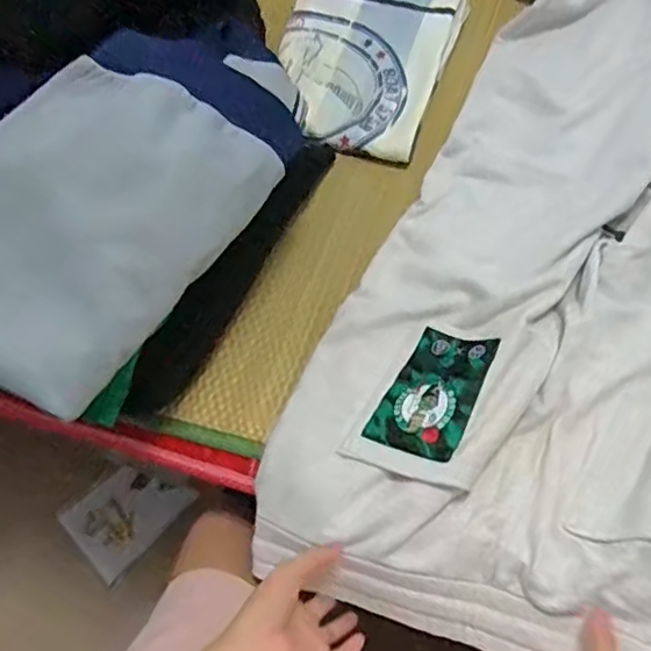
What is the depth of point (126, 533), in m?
1.00
